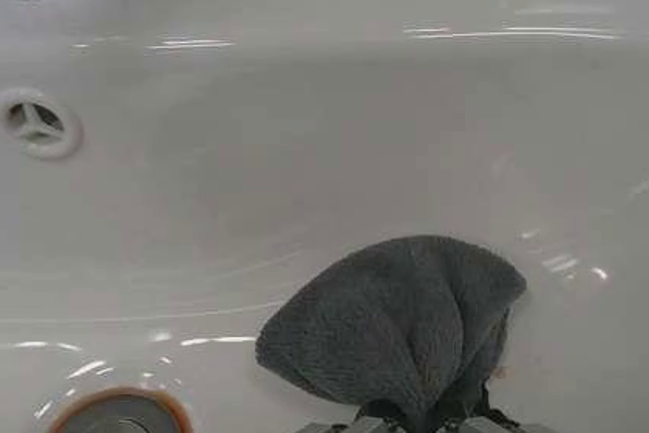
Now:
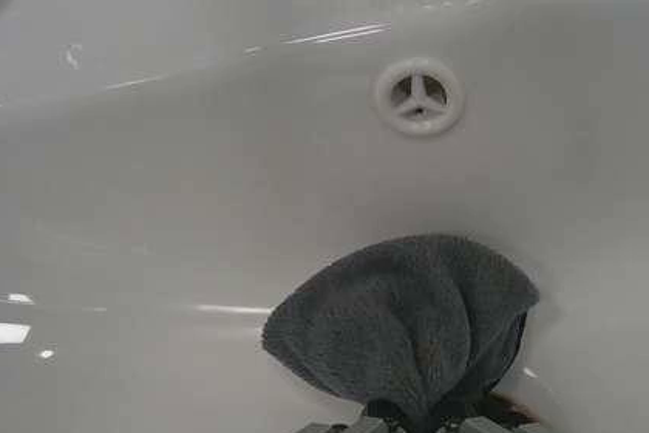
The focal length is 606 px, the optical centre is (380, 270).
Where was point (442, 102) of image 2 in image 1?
[58, 129]
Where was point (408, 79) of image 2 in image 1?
[20, 106]
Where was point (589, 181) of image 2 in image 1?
[209, 206]
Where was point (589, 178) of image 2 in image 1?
[209, 203]
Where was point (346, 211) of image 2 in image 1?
out of view
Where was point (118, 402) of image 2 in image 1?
out of view
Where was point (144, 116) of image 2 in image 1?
out of view
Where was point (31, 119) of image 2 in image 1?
out of view
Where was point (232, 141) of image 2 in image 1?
out of view
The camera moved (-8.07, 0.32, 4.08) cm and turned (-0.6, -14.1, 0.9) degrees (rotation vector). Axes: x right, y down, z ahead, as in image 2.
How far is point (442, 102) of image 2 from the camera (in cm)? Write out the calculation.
Match in image 1: (58, 129)
Lens distortion: small
With the camera's turn undone = (58, 129) rotated by (0.6, 14.1, -0.9) degrees = (228, 139)
Parallax in x = 228 - 442 = -214 px
Pixels from centre = 228 - 380 = -152 px
Depth = (focal length * move right - pixels from centre * move ahead) / parallax = (606 * (-8.07) - (-152) * 4.08) / (-214) = (-4890.42 - (-620.16)) / (-214) = -4270.26 / (-214) = 20.0 cm
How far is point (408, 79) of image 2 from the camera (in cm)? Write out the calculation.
Match in image 1: (20, 106)
Lens distortion: small
With the camera's turn undone = (20, 106) rotated by (0.6, 14.1, -0.9) degrees = (196, 121)
Parallax in x = 196 - 408 = -212 px
Pixels from centre = 196 - 380 = -184 px
Depth = (focal length * move right - pixels from centre * move ahead) / parallax = (606 * (-8.07) - (-184) * 4.08) / (-212) = (-4890.42 - (-750.72)) / (-212) = -4139.7 / (-212) = 19.5 cm
